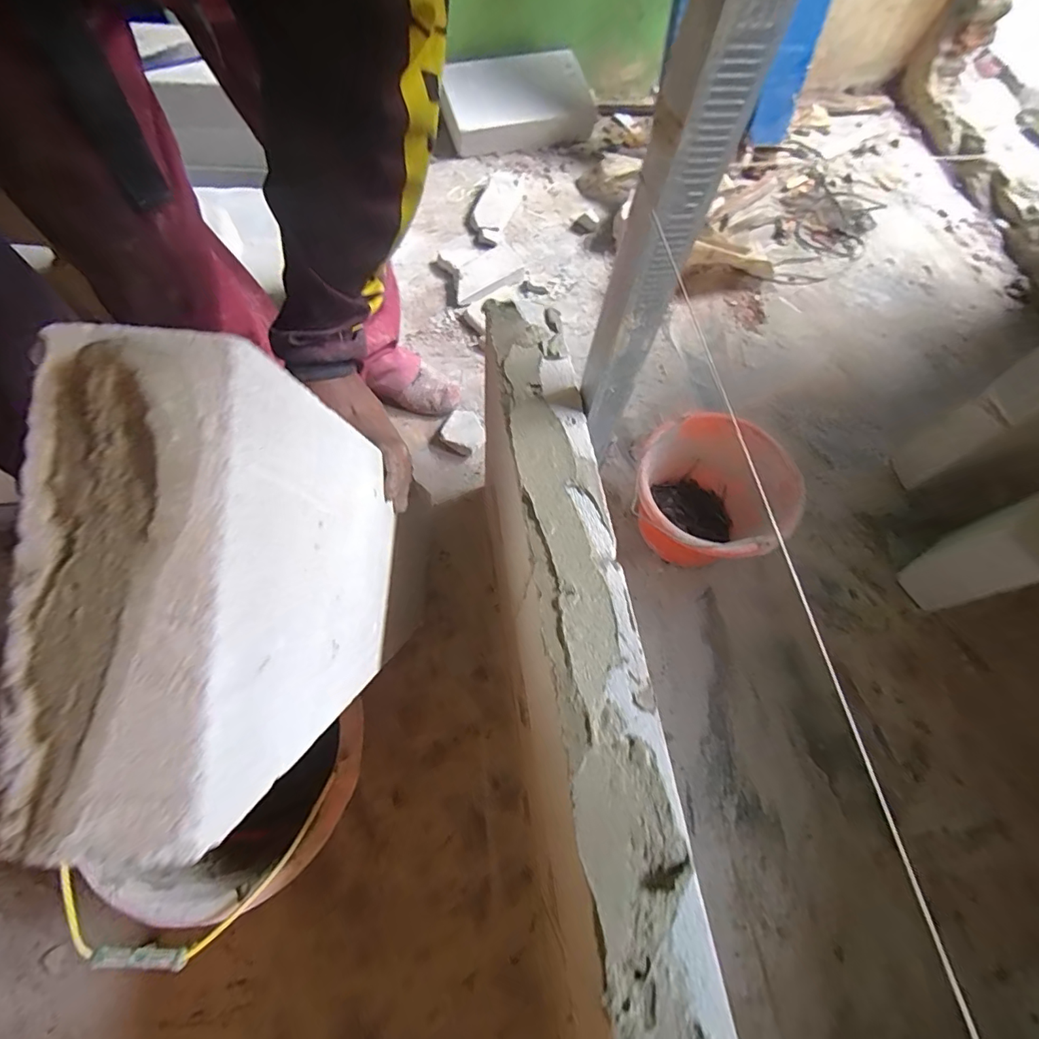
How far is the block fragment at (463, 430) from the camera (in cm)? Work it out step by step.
Opposite edges: (478, 416), (447, 450)
Real size ~ 8.5 cm
Size in pixels = sqrt((478 - 447)**2 + (450 - 416)**2) = 46 px
Focal length ~ 500 px
Distance from the camera = focal length * real size / size in pixels = 500 * 8.5 / 46 = 92.4 cm
